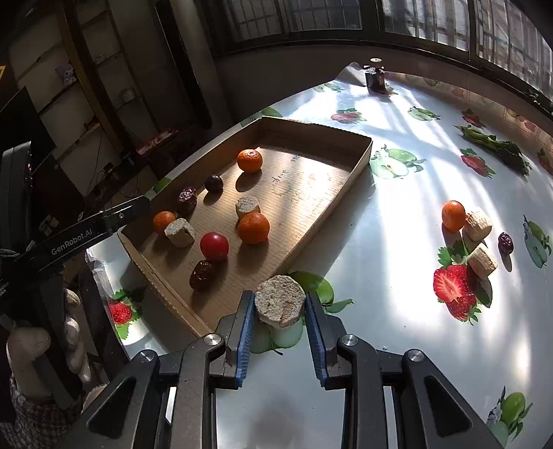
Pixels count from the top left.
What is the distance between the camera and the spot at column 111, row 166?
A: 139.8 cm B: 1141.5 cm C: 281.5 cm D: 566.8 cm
A
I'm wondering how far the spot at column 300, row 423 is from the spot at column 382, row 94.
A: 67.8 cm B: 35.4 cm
A
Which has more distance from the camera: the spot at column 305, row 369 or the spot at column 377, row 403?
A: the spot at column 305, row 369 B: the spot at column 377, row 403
A
